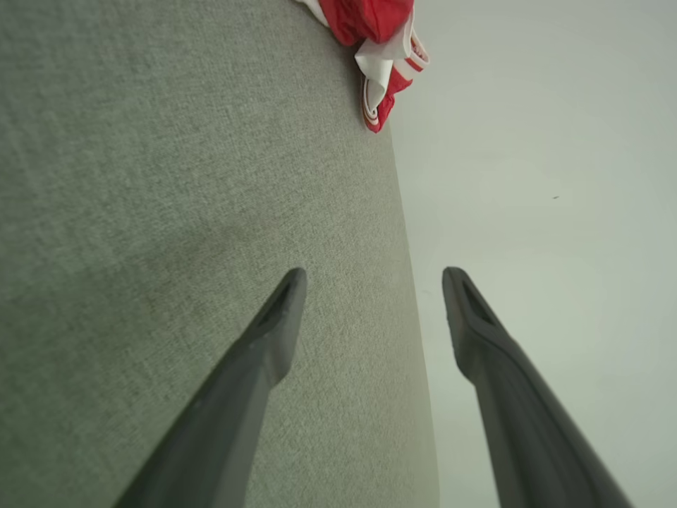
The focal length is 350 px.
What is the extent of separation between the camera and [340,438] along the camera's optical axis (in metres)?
0.21

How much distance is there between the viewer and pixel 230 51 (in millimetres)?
141

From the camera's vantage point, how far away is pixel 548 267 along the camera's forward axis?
2.004 feet

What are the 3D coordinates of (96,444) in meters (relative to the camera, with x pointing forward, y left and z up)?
(0.096, 0.068, -0.053)

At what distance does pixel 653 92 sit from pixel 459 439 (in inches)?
32.86

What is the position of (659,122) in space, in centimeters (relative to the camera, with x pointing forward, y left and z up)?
(48.3, -50.0, 20.8)

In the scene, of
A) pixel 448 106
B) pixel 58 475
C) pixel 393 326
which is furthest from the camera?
pixel 448 106

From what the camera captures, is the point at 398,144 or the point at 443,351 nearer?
the point at 398,144

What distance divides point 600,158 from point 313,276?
58.3cm

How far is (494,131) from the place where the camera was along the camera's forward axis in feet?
1.82

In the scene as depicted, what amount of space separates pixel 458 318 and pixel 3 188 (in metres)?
0.11

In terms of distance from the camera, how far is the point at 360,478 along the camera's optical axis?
23.2 centimetres

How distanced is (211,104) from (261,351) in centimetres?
9.8

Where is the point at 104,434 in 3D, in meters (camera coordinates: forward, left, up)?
(0.098, 0.067, -0.051)

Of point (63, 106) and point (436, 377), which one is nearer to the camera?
point (63, 106)

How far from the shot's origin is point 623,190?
20.91 inches

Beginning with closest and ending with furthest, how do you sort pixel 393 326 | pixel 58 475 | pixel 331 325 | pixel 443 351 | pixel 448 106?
pixel 58 475, pixel 331 325, pixel 393 326, pixel 448 106, pixel 443 351

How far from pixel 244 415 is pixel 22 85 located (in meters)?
0.09

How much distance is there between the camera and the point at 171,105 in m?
0.12

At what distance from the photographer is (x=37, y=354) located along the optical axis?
0.09 meters

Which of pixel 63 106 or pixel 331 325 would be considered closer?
pixel 63 106

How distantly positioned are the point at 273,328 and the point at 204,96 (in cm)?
9.3

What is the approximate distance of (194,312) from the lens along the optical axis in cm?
12.5
